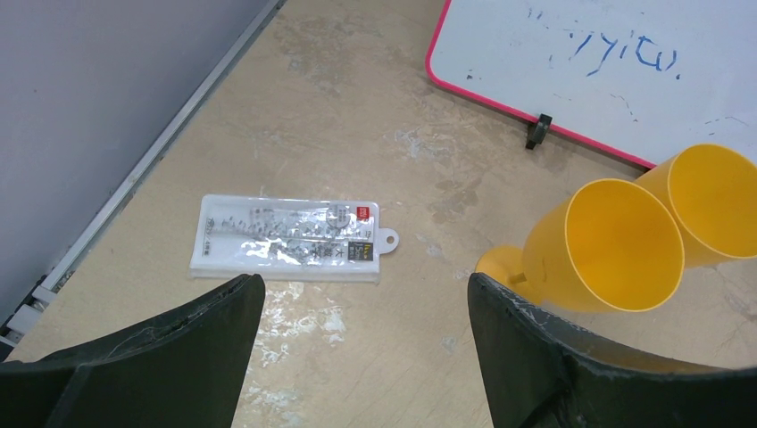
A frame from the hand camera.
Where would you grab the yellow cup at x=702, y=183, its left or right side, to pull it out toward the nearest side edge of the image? right
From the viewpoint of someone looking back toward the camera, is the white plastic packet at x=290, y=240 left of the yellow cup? no
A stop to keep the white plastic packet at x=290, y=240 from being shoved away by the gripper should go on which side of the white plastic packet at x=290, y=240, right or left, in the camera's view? left
